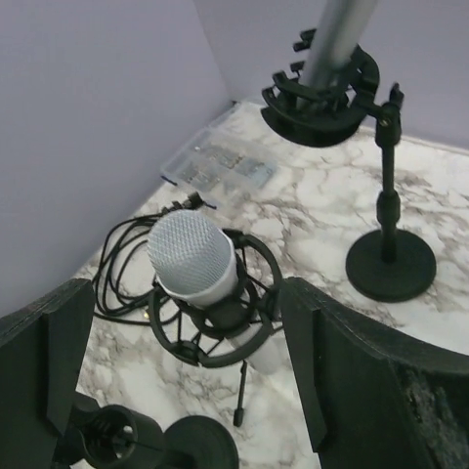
Question: If the black tripod stand seen at (x=113, y=437) were nudged away from the picture's centre line, which way would it travel, right or left?
Answer: left

Question: With sorted(objs, key=lambda o: o.x), would the black tripod stand seen at (x=113, y=437) appear before or after a detection at the image's centre column?
Answer: before

